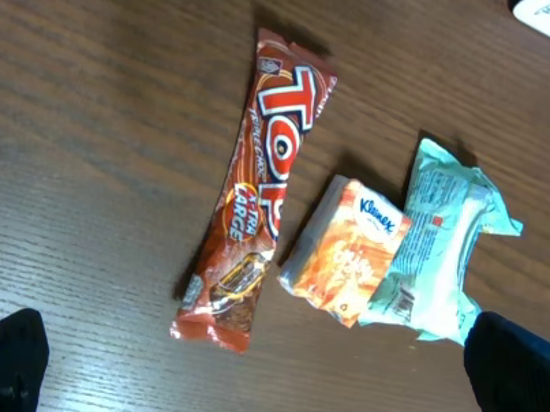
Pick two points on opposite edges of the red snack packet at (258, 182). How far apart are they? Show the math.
Actual size ≈ 16.8 cm
Edge pixels: (212, 340), (299, 48)
Size in pixels = √((299 - 212)² + (340 - 48)²) = 305 px
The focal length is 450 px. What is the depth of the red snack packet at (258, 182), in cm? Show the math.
Distance = focal length × actual size / size in pixels = 450 × 16.8 / 305 = 24.8 cm
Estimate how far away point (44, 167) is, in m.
0.227
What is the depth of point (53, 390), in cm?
24.4
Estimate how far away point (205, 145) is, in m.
0.249
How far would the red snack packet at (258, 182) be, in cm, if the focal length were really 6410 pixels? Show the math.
Distance = focal length × actual size / size in pixels = 6410 × 16.8 / 305 = 353.1 cm
